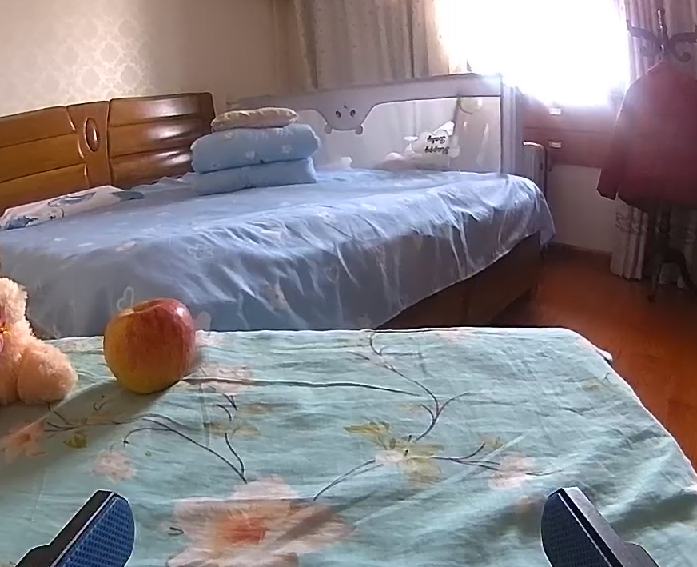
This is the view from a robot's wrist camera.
Guess how far the floral cloth @ (359, 467) is from the lens. Use feet.
Roughly 1.0 ft
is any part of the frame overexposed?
Yes, the window at top right
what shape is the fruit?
Roughly round
camera distance: the point at (554, 149) less than the bed @ (279, 243)? (Y/N)
N
What's the range from the camera to the apple @ (149, 345)? Use feet.
Roughly 1.3 ft
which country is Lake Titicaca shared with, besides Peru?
Lake Titicaca is shared with Bolivia.
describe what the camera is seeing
A bedroom with an apple and part of a plush toy on a floral cloth in front of the gripper, and a bed with blue bedding behind.
